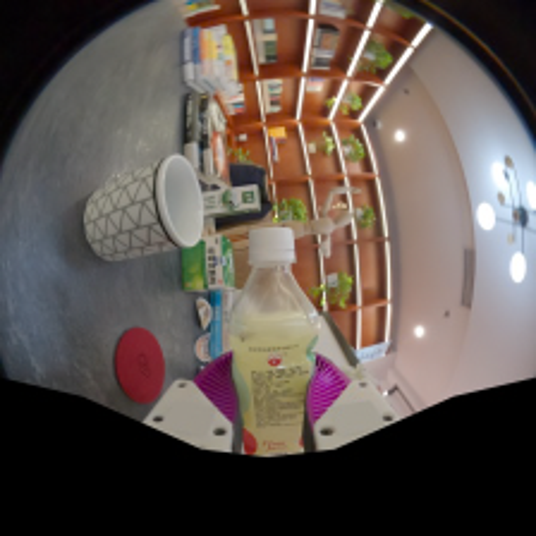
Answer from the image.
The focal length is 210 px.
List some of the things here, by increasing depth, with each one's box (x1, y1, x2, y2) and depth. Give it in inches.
white patterned cup: [84, 156, 203, 261], 4.6 in
red round coaster: [115, 328, 165, 404], 6.8 in
green box: [182, 234, 234, 292], 12.5 in
green potted plant: [325, 93, 361, 115], 65.0 in
green potted plant: [227, 148, 251, 163], 78.0 in
green potted plant: [342, 134, 366, 163], 82.4 in
green potted plant: [321, 132, 335, 156], 83.3 in
green potted plant: [357, 206, 376, 230], 86.7 in
book: [268, 127, 287, 144], 87.8 in
green potted plant: [273, 199, 309, 223], 87.9 in
green potted plant: [311, 270, 354, 309], 88.7 in

